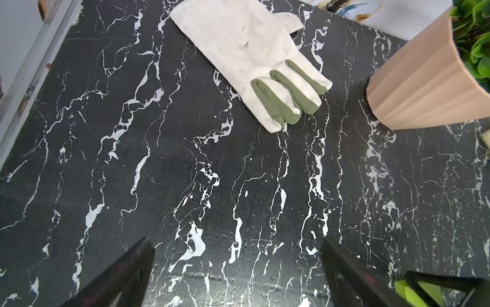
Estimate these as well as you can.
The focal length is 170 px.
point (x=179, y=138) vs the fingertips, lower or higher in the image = higher
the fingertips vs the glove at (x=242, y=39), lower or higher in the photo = lower
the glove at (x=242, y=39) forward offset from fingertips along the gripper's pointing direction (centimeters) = 26.4
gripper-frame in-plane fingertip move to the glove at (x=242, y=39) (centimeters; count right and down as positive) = 0.4, -11.3
